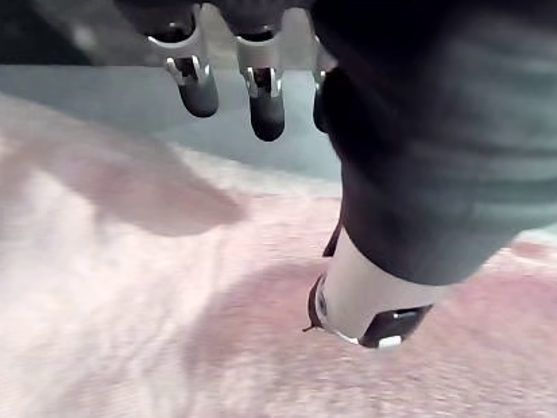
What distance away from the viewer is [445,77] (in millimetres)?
57

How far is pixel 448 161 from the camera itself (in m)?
0.07

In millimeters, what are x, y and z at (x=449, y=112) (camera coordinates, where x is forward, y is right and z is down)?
(61, 26, -15)

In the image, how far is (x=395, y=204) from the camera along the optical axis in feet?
0.33

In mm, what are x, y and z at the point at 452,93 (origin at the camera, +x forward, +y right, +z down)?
(58, 26, -17)

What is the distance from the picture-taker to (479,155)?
64 mm

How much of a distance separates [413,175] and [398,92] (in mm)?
32

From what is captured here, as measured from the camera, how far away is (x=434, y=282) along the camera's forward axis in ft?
0.41

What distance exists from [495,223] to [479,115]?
0.090 feet

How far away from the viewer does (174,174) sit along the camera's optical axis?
0.19 meters

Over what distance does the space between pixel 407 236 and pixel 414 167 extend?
3.7cm

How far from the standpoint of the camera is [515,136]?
59 millimetres

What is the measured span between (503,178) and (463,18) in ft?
0.09

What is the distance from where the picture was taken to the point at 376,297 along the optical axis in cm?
14.2

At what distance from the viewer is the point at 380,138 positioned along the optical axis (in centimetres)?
7.0

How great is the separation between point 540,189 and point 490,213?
0.050ft

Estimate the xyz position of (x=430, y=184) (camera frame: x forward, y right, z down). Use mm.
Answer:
(90, 35, -6)

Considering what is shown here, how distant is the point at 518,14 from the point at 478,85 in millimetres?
10
